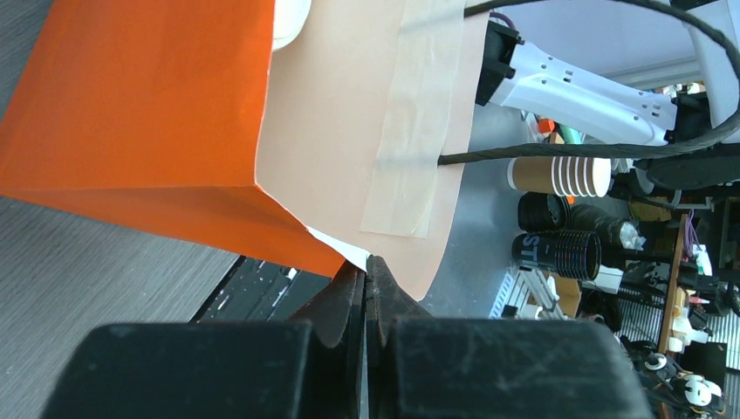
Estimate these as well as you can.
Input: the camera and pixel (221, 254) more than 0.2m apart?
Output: yes
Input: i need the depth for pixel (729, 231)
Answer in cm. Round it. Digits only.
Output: 349
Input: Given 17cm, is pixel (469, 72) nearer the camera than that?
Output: no
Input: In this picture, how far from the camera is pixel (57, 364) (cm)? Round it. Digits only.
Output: 28
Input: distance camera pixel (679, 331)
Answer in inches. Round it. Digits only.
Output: 92
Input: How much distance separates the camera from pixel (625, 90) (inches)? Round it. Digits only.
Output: 16
